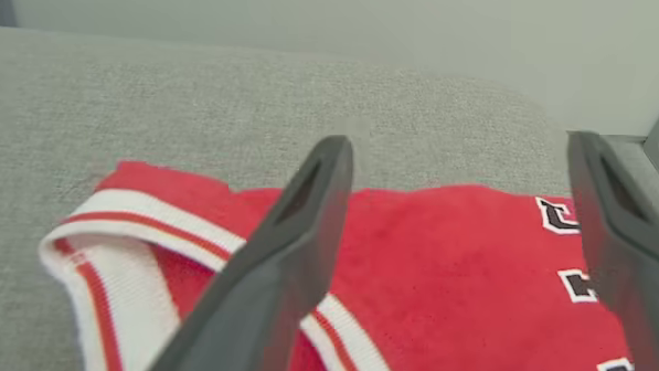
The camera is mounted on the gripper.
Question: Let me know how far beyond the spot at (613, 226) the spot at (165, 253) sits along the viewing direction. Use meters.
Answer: 0.094 meters

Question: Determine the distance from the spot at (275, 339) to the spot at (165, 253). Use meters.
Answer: 0.099 meters

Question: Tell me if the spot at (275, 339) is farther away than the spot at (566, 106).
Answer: no

